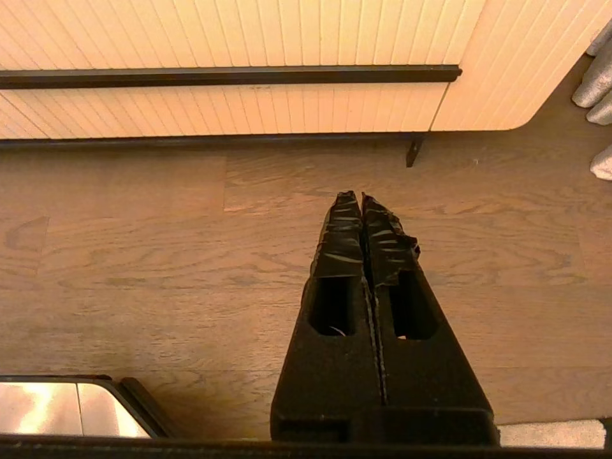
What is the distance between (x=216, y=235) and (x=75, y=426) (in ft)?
1.213

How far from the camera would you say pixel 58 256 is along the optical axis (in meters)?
0.724

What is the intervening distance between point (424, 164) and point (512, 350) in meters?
0.348

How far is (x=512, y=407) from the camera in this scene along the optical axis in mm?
594

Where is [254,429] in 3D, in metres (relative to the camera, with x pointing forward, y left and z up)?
(0.612, 0.077, -0.299)

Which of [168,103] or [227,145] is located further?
[227,145]

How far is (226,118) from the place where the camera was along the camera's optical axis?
0.615 metres

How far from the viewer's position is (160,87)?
1.789 ft

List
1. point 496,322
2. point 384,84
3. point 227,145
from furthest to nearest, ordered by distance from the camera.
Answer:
point 227,145, point 496,322, point 384,84

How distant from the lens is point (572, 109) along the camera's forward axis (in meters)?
0.773

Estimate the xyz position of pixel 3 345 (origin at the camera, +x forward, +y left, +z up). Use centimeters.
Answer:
(67.2, 48.8, -18.7)

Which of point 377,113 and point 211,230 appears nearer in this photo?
point 377,113

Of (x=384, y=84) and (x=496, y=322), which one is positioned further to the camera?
(x=496, y=322)

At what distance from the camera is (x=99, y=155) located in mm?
791

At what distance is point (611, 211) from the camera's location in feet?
2.271

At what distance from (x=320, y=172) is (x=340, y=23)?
0.339m

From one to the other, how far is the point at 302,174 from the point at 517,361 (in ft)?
1.554

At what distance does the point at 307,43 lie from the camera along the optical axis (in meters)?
0.468

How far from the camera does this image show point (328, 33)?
45.3 cm

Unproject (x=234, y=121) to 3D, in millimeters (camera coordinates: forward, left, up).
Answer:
(622, 108, 162)

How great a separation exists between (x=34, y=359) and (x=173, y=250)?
0.272m

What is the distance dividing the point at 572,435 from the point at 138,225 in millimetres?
769

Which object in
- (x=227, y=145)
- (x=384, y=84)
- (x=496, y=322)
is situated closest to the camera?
(x=384, y=84)
